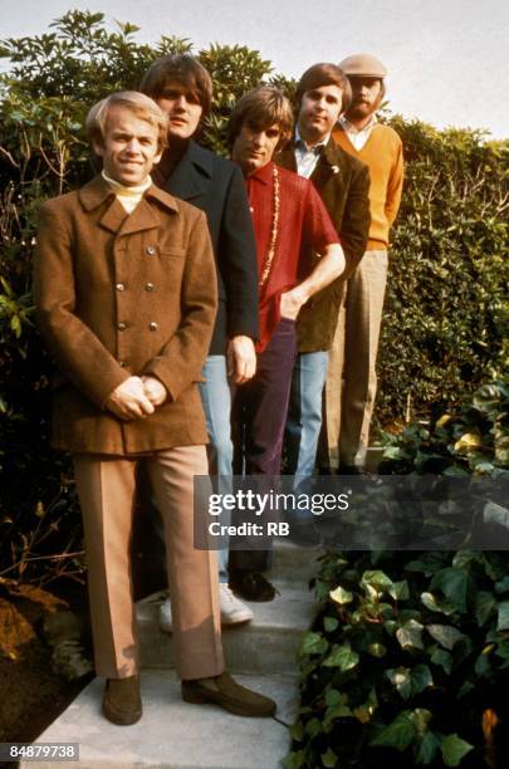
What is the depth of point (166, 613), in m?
3.17
